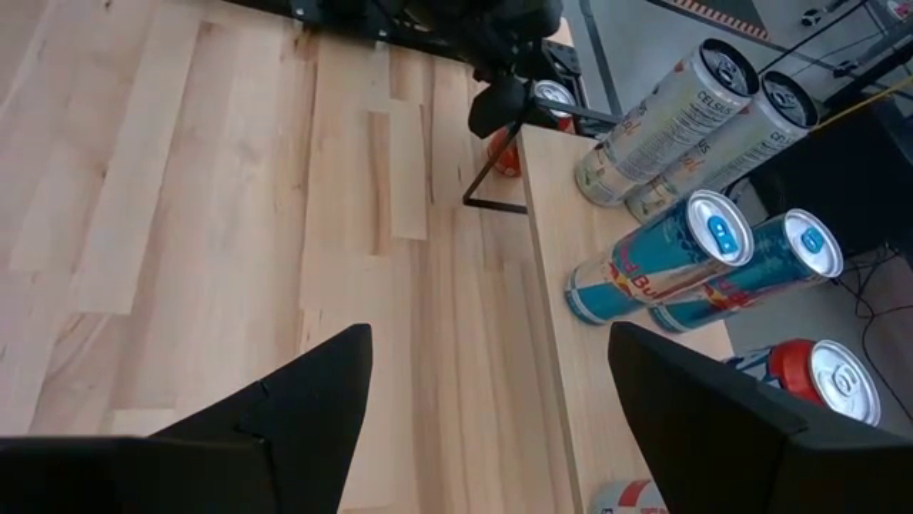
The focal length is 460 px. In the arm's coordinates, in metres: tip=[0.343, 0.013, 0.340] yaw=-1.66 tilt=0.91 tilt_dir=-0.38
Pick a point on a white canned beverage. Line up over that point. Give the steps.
White canned beverage: pixel (708, 86)
Where the gripper would land: (323, 463)
Error right in the image ~ 0.199 m
Error up in the image ~ 0.228 m
Image right, in the arm's axes = (cos(yaw), sin(yaw)) = (cos(-1.66), sin(-1.66)) = (-0.089, -0.996)
Image up, in the arm's axes = (-sin(yaw), cos(yaw)) = (0.996, -0.089)
Move = error right * image right + error up * image up = 0.199 * (-0.089, -0.996) + 0.228 * (0.996, -0.089) = (0.209, -0.218) m
Target = tip + move = (0.343, 0.013) + (0.209, -0.218) = (0.552, -0.205) m
Length of the move = sqrt(0.209**2 + (-0.218)**2) = 0.302 m
Lined up before the move (within 0.02 m)? 0.302 >= 0.02, so no
